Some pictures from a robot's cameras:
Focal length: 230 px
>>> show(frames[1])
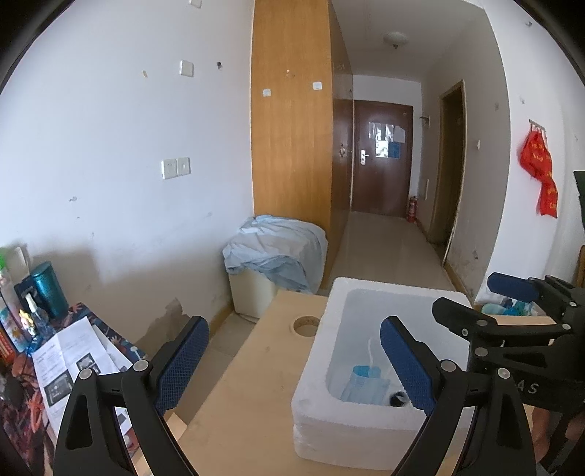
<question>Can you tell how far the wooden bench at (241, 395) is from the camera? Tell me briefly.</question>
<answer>The depth of the wooden bench at (241, 395) is 10.5 in.</answer>
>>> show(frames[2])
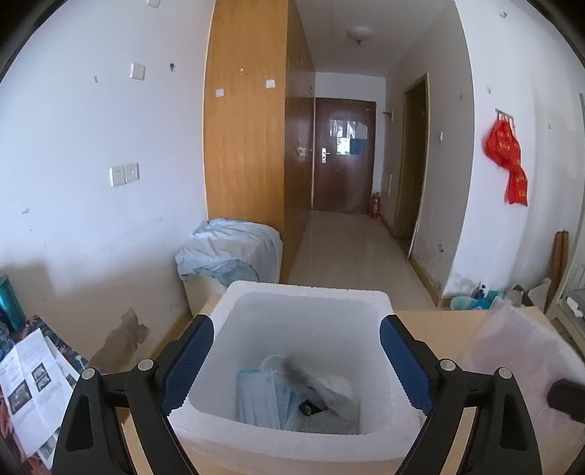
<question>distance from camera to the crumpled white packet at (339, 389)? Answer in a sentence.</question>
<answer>The distance between the lens and the crumpled white packet at (339, 389) is 9.0 in.</answer>
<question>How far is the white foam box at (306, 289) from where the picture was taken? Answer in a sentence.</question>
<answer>The camera sees the white foam box at (306, 289) at a depth of 9.2 in.</answer>
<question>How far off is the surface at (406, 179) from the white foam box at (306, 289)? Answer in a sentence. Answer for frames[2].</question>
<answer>The estimated distance from the surface at (406, 179) to the white foam box at (306, 289) is 106.8 in.</answer>
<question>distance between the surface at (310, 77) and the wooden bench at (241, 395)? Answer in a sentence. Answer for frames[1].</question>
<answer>As the crow flies, the surface at (310, 77) to the wooden bench at (241, 395) is 62.6 in.</answer>
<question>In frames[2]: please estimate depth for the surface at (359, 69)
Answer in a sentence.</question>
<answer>The camera sees the surface at (359, 69) at a depth of 108.3 in.</answer>
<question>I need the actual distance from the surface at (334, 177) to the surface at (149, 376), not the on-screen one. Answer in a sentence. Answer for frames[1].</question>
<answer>From the surface at (334, 177) to the surface at (149, 376) it is 63.7 in.</answer>
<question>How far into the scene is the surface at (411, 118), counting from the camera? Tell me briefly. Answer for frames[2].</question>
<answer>The surface at (411, 118) is at a depth of 85.2 in.</answer>
